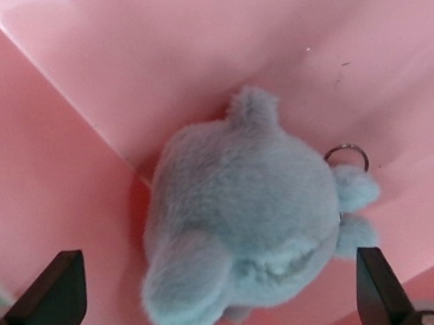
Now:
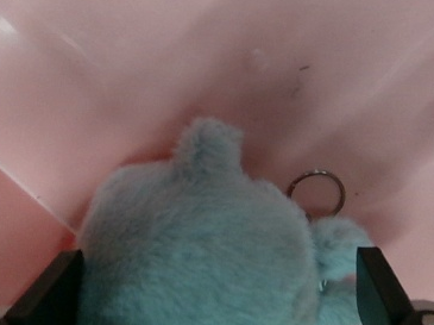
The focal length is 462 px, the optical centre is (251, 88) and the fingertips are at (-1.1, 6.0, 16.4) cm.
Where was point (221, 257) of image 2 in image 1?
[274, 180]
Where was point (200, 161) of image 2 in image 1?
[251, 116]
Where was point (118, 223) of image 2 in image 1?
[194, 158]
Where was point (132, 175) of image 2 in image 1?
[199, 128]
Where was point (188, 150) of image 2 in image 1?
[241, 108]
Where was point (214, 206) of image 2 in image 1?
[265, 146]
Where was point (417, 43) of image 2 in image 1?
[433, 47]
